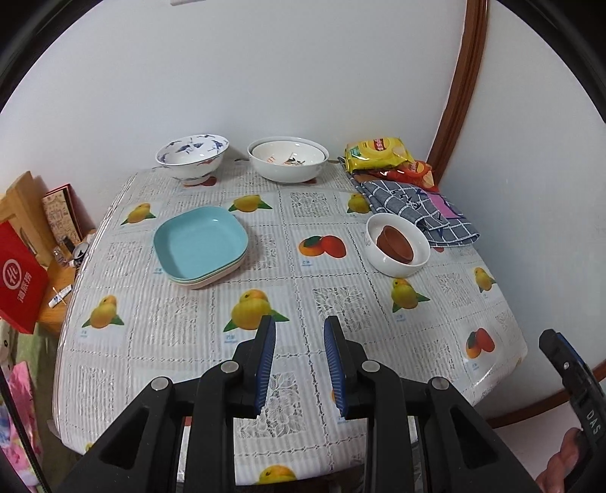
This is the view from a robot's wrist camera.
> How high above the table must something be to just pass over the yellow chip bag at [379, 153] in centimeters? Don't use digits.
eleven centimetres
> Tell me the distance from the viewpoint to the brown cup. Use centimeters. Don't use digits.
thirty-six centimetres
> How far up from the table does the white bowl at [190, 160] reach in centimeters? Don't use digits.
eight centimetres
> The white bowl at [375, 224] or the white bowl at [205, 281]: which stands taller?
the white bowl at [375, 224]
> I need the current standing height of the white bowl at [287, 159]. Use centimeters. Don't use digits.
seven centimetres
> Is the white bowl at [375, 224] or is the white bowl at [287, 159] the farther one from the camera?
the white bowl at [287, 159]
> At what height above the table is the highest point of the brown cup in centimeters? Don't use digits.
six centimetres
